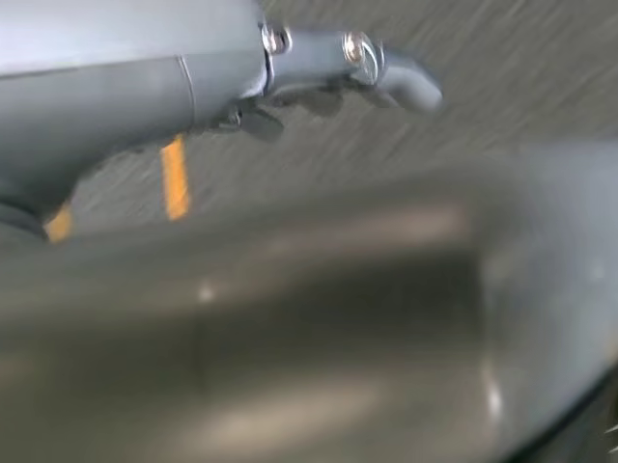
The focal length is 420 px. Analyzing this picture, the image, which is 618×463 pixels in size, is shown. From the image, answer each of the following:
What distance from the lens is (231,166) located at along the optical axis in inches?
26.80

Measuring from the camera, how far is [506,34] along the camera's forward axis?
1.491 ft

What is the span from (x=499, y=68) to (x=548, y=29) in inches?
2.31

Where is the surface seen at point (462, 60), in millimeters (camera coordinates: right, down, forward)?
(180, -202, 484)

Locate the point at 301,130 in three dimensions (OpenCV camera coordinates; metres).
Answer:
(-0.010, -0.148, 0.613)

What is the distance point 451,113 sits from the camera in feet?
1.659

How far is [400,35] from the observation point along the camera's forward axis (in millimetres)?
510

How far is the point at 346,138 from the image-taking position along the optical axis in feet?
1.910

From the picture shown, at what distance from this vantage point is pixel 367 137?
56.8 cm

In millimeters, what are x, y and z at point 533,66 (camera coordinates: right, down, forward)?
(249, -183, 451)

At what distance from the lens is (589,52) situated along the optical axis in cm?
42.3

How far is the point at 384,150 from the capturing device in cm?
56.1

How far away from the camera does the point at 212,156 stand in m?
0.690
